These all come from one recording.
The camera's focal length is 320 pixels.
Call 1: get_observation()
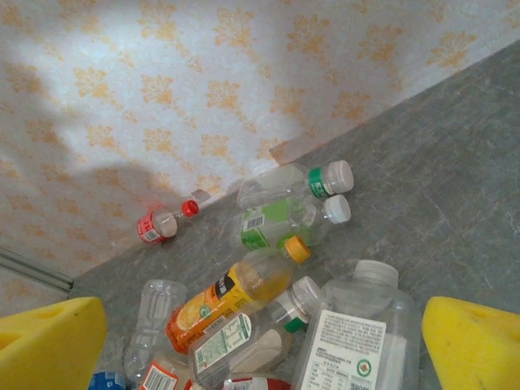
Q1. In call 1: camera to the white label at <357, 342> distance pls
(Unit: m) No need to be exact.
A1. 0.26

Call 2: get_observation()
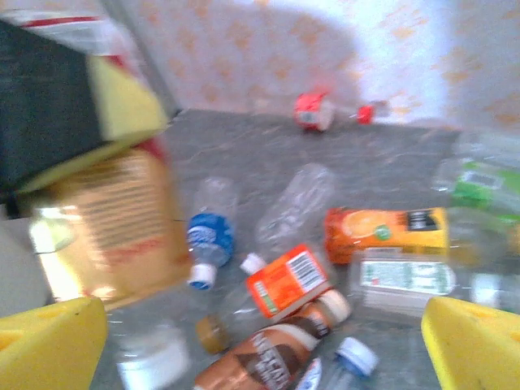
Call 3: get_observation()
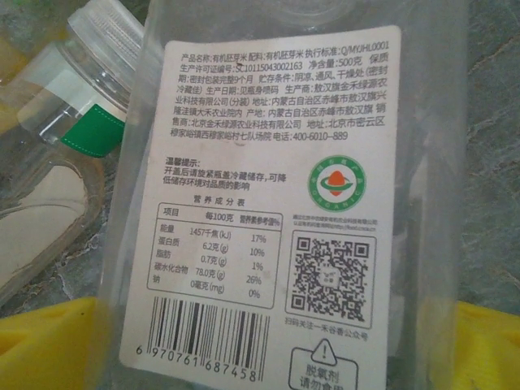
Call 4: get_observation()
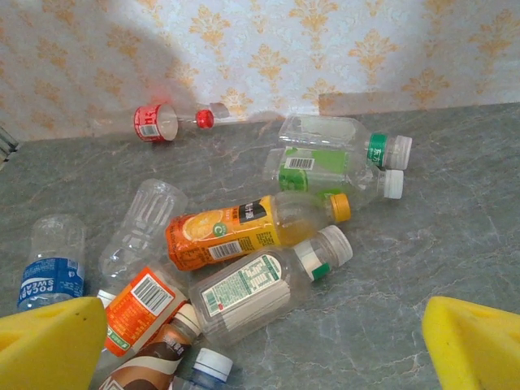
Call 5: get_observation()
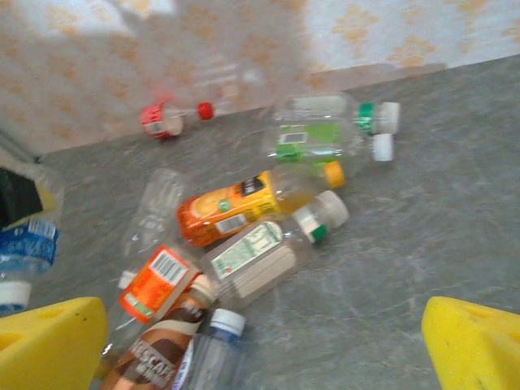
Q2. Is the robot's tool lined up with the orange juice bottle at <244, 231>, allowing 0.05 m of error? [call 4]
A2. No.

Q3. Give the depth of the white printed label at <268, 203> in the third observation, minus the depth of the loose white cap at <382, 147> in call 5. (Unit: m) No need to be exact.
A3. -0.29

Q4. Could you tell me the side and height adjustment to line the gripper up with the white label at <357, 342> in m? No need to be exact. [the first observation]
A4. right 0.08, down 0.15

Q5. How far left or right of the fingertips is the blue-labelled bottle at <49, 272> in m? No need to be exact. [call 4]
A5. left 0.24

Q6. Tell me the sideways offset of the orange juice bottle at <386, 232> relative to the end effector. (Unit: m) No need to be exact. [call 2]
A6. right 0.13

